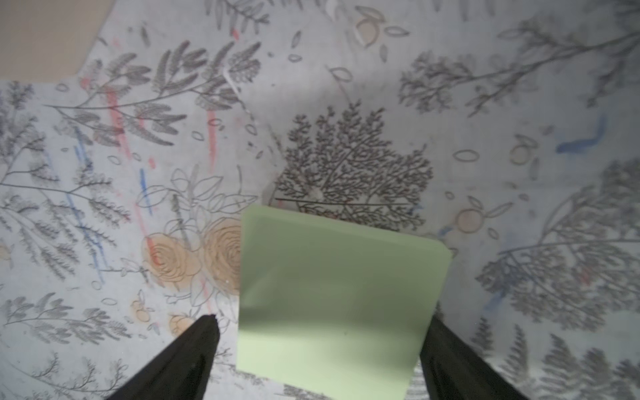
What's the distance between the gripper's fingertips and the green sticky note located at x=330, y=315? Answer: about 1.1cm
